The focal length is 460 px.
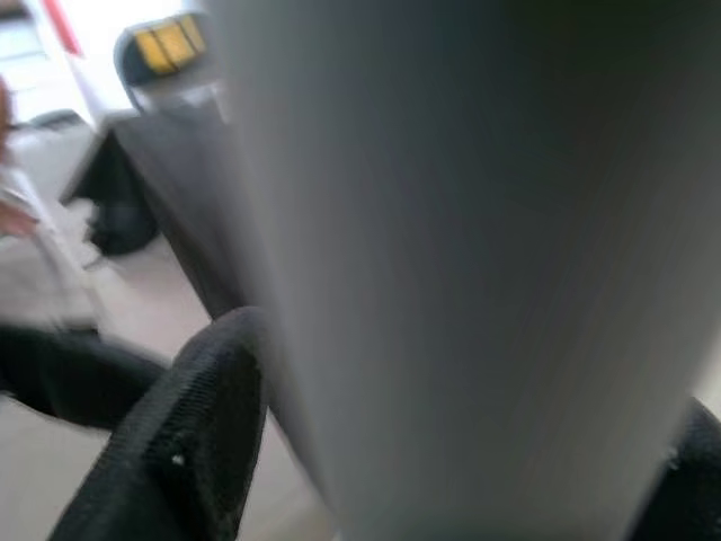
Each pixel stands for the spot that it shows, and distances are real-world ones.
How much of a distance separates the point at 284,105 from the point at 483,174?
0.063ft

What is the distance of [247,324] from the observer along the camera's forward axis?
0.265 feet

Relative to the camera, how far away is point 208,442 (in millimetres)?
65

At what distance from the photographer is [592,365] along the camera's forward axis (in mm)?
53

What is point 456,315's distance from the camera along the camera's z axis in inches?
1.94

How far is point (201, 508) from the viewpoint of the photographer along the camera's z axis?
0.206ft

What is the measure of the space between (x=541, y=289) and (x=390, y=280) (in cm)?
1.6

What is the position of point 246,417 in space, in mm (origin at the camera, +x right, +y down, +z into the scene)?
(-19, 25, 75)

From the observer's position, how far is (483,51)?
3.7 centimetres

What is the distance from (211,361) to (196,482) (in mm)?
17

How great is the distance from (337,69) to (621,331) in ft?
0.14

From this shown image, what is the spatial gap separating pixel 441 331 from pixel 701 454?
1.72 inches

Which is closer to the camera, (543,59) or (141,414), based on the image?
(543,59)

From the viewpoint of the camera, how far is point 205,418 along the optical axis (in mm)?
65

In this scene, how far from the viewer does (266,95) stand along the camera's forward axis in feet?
0.14

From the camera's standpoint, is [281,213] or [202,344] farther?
[202,344]

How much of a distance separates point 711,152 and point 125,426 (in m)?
0.07

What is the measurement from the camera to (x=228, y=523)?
0.07m

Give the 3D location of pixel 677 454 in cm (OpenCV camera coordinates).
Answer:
(4.4, 2.6, 6.3)

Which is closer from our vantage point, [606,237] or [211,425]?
[606,237]

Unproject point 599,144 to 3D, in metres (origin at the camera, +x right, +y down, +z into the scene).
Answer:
(0.021, -0.011, 0.040)
